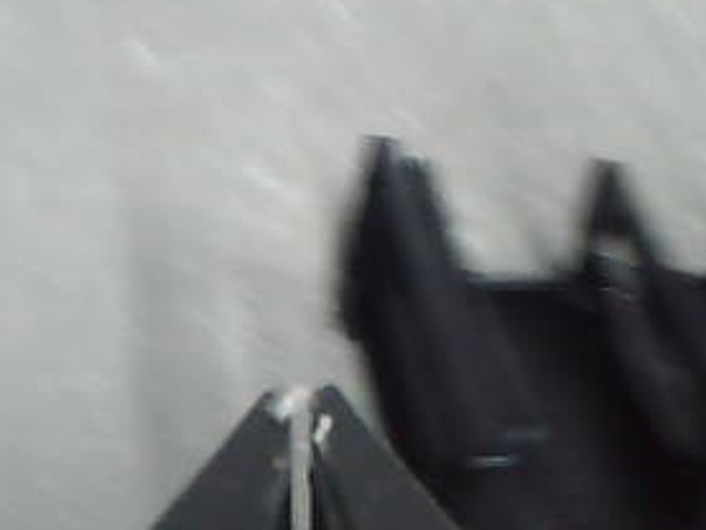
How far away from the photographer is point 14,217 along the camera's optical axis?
41.2cm

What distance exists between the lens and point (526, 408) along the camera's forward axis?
0.286 metres

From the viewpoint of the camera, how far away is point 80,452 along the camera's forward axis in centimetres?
35.0

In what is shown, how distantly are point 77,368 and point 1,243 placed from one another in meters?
0.062

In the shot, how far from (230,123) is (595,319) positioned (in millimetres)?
168

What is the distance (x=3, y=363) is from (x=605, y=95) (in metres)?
0.302

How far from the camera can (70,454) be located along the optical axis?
0.348 metres

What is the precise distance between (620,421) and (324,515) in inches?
11.79

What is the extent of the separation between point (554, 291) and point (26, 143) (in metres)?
0.206

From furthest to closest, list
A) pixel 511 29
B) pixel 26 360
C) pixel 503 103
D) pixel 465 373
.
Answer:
pixel 511 29 → pixel 503 103 → pixel 26 360 → pixel 465 373

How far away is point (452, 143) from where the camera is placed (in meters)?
0.487

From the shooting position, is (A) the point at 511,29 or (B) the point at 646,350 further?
(A) the point at 511,29

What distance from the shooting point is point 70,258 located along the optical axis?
1.325ft

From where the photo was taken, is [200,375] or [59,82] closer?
[200,375]

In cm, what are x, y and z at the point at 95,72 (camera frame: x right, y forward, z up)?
(-10.9, 47.9, 8.1)

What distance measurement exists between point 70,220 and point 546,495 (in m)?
0.190

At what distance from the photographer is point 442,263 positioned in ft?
1.044

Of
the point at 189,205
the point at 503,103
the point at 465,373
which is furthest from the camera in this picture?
the point at 503,103

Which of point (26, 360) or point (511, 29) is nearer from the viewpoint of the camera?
point (26, 360)

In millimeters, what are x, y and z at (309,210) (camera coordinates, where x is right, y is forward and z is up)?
(-17, 443, 21)

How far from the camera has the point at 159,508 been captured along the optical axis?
0.341 meters

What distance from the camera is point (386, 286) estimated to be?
1.170 ft

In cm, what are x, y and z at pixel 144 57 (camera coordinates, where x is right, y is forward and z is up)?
(-9.1, 49.4, 9.0)
